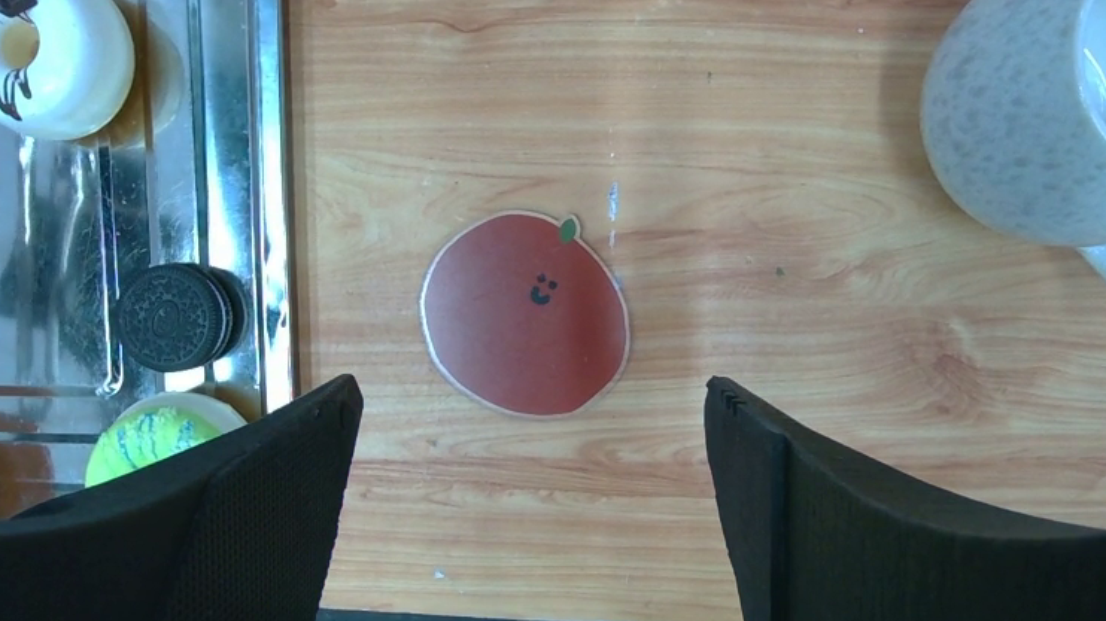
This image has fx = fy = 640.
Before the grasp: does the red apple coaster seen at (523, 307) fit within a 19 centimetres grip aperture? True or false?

True.

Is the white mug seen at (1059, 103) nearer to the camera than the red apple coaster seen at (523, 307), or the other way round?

The white mug sits closer.

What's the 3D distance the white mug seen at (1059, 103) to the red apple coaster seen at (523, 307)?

Close to 7.2 inches.

